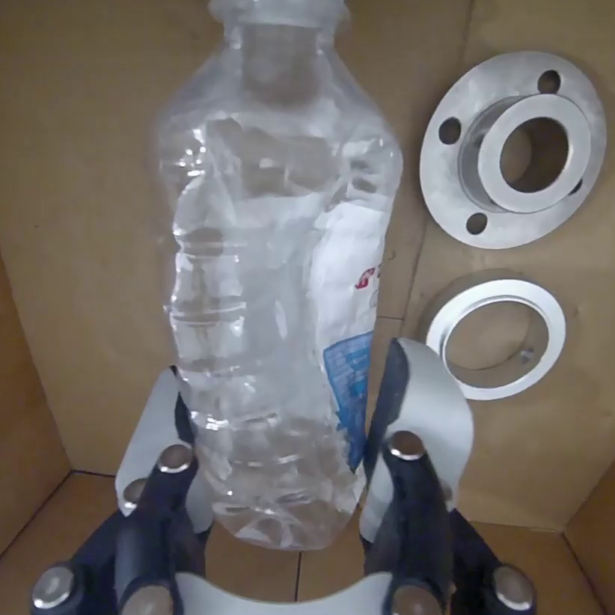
Input: From the camera's view, is the claim 'the bottle at pixel 279,167 is not left of the flange at pixel 512,150' mistaken?
Options: yes | no
Output: yes
Input: If the flange at pixel 512,150 and the bottle at pixel 279,167 were both pushed rightward across the camera's view, which of the bottle at pixel 279,167 or the flange at pixel 512,150 would be in the lead?
Options: the flange | the bottle
Output: the flange
Input: If the camera focused exactly on the bottle at pixel 279,167, would the flange at pixel 512,150 be blurred because it lies behind the focus or in front of the focus?
Options: in front of the focus | behind the focus
Output: behind the focus
Input: If a ripple spread out evenly in all directions from the camera, which object would it pass second, the flange at pixel 512,150 or the bottle at pixel 279,167?
Options: the flange | the bottle
Output: the flange
